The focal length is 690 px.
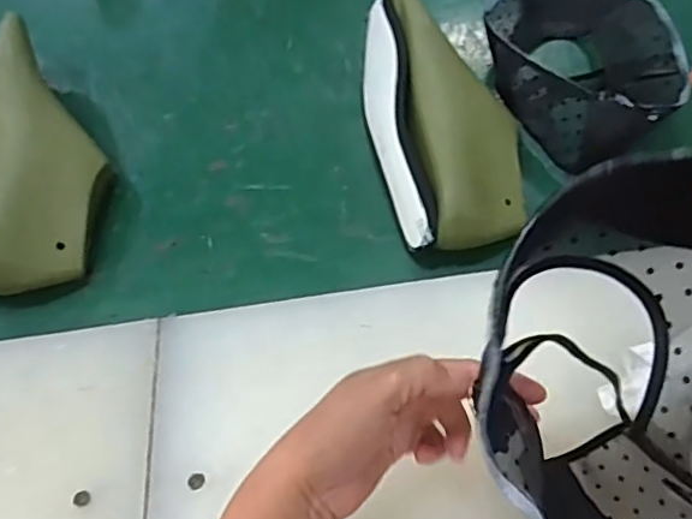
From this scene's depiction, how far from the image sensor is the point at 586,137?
577 mm

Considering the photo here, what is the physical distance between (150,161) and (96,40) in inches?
7.48

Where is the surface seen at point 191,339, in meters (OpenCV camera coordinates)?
(-0.114, 0.060, 0.535)

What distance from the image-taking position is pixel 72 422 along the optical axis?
0.51 metres

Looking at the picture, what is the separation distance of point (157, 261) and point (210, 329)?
0.12 metres

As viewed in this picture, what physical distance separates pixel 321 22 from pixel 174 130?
20.7 centimetres

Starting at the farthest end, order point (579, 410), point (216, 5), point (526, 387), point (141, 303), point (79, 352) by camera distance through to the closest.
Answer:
point (216, 5)
point (141, 303)
point (79, 352)
point (579, 410)
point (526, 387)

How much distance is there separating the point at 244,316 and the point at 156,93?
12.22 inches

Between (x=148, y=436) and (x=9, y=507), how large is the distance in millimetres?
94

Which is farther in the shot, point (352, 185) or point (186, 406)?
point (352, 185)

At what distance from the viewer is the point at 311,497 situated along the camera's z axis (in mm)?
357

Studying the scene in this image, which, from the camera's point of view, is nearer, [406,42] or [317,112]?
[406,42]

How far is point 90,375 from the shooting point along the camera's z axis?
0.53 m

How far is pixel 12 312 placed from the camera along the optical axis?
623 millimetres

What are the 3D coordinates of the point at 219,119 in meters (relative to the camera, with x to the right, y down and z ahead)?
(-0.125, -0.140, 0.712)

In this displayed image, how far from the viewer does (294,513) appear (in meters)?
0.35

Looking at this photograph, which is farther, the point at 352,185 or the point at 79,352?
the point at 352,185

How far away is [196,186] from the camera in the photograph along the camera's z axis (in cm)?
67.4

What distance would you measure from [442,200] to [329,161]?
0.15 m

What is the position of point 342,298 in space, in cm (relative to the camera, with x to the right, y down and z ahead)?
(-0.1, 3.0, 53.4)

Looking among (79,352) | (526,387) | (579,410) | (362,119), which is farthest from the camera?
(362,119)

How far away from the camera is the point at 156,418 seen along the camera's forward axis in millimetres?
505

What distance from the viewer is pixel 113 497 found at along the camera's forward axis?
1.572ft
